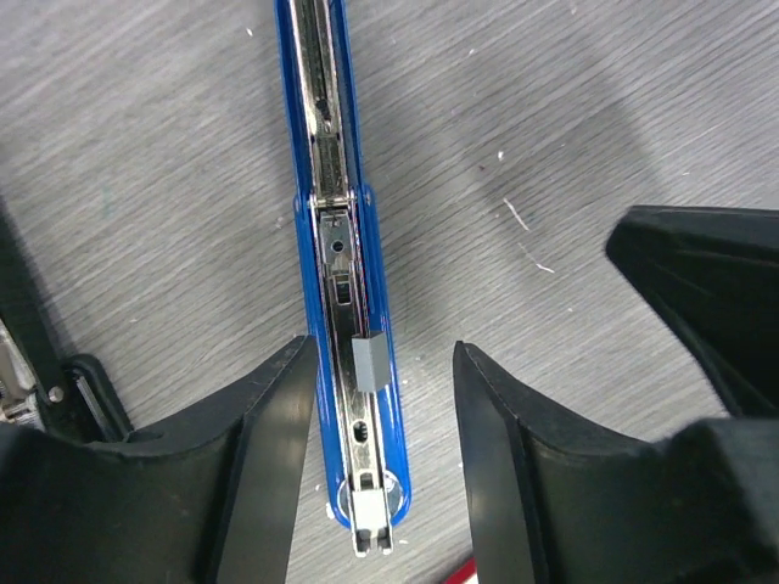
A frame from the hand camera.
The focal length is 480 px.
Is the gripper more to the left than the blue stapler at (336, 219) is? Reply YES or NO.
=> NO
Along the direction of approach, how far does the blue stapler lie ahead of the tips? Use cm.
=> 4.5 cm
